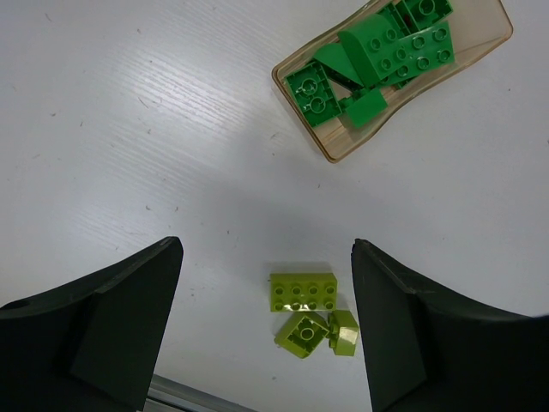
**Question:** If an object at the centre and the tan container at (x=481, y=26) were listed from left to right, would the tan container at (x=481, y=26) be listed before or after the centre object?
1: before
2: after
**Answer:** 2

**Question:** Which way should the camera pan to bring the tan container at (x=481, y=26) to the centre of the view, left or right?
1: left
2: right
**Answer:** 2

